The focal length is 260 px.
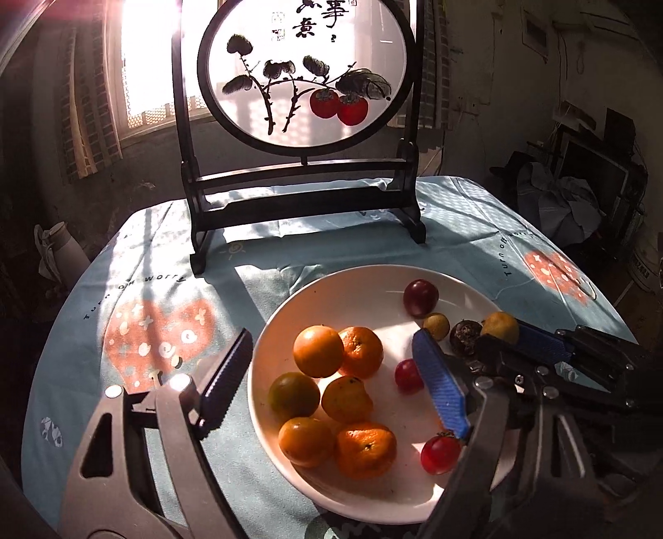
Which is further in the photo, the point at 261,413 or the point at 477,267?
the point at 477,267

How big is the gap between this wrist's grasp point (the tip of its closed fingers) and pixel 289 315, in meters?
0.116

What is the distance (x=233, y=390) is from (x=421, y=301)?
0.677 ft

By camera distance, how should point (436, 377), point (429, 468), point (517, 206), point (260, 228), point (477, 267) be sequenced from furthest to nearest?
point (517, 206), point (260, 228), point (477, 267), point (429, 468), point (436, 377)

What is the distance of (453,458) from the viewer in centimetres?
12.6

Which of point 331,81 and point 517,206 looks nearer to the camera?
point 331,81

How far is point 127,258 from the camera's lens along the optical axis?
13.21 inches

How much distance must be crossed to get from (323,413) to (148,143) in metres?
1.072

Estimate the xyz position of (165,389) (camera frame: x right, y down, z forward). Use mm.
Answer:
(-60, 46, 69)

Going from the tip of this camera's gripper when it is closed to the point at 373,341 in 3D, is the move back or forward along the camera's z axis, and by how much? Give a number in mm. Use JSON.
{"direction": "forward", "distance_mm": 69}

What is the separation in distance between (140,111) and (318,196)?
907 millimetres

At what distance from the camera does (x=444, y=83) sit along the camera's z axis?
69.2cm

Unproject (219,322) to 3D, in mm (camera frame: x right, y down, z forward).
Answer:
(-122, 65, 253)

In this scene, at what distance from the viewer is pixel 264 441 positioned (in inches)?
5.36

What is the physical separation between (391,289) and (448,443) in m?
0.178

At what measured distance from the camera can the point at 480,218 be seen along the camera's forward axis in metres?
0.432

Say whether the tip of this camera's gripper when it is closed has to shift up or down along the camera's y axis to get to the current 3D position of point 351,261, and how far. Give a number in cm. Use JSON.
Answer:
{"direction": "up", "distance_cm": 3.6}

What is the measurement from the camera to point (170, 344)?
0.225 metres

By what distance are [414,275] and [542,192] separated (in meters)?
0.989

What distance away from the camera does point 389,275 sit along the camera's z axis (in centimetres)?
28.4

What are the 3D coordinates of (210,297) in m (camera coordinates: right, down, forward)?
(-0.145, 0.042, 0.279)

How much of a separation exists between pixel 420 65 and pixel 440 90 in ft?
2.092

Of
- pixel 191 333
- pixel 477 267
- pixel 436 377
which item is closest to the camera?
pixel 436 377

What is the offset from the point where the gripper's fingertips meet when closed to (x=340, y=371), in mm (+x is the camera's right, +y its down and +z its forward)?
(8, 53, 63)

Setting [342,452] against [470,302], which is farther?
[470,302]

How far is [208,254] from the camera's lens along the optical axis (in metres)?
0.357

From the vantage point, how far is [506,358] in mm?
104
